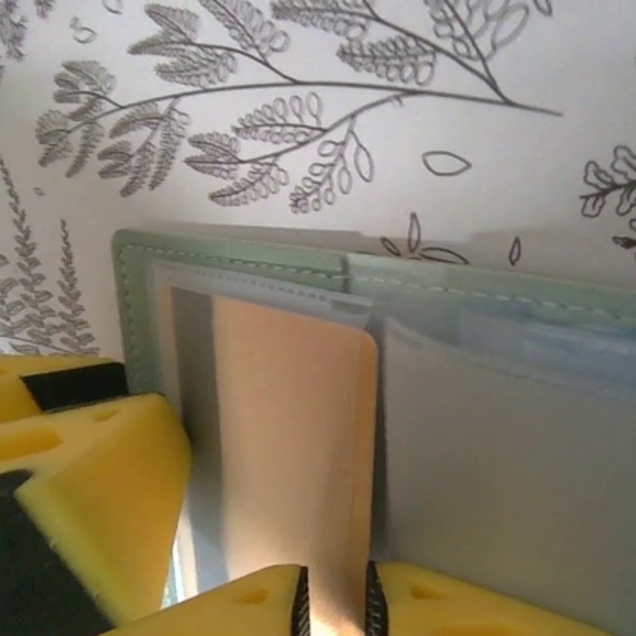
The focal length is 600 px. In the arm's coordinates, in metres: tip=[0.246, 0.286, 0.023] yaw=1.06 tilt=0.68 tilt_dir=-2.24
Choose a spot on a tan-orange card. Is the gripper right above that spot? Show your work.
Tan-orange card: pixel (296, 440)
Going straight down, the gripper lands at: (357, 572)
Error right in the image: about -0.014 m
Error up in the image: about 0.019 m
Image right, in the arm's axes = (cos(yaw), sin(yaw)) = (cos(1.06), sin(1.06)) = (0.489, 0.872)
Image up, in the arm's axes = (-sin(yaw), cos(yaw)) = (-0.872, 0.489)
Move = error right * image right + error up * image up = -0.014 * (0.489, 0.872) + 0.019 * (-0.872, 0.489) = (-0.023, -0.003) m
Goal = tip + move = (0.246, 0.286) + (-0.023, -0.003) = (0.223, 0.283) m
Distance to move = sqrt((-0.023)^2 + (-0.003)^2) = 0.023 m
Lined up (within 0.02 m)? 0.023 >= 0.02, so no
